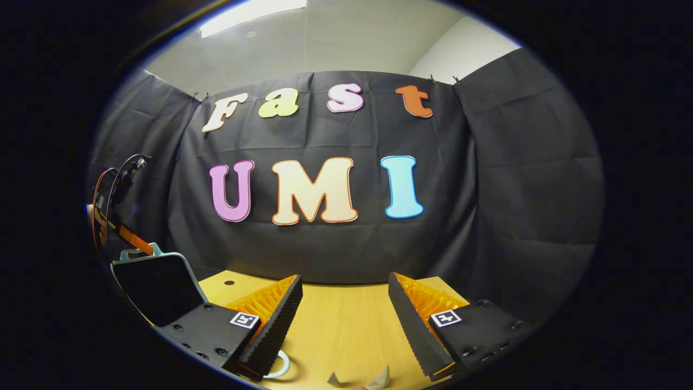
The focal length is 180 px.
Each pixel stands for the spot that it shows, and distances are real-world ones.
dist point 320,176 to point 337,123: 0.30 meters
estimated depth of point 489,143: 0.63 meters
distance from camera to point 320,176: 0.70 meters
